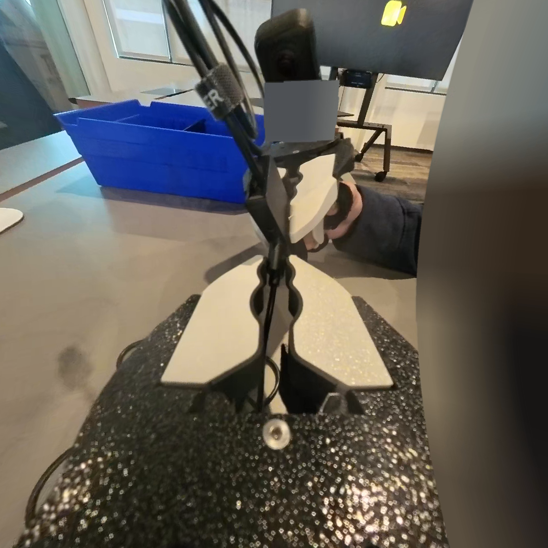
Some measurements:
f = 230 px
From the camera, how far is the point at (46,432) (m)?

0.144 meters.

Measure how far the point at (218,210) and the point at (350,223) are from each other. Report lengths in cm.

21.2 centimeters.

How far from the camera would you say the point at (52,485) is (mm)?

127 millimeters.

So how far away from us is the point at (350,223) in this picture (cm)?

26.7 centimeters.

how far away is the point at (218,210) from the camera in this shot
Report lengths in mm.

373 millimeters.

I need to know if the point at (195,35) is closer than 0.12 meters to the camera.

Yes.

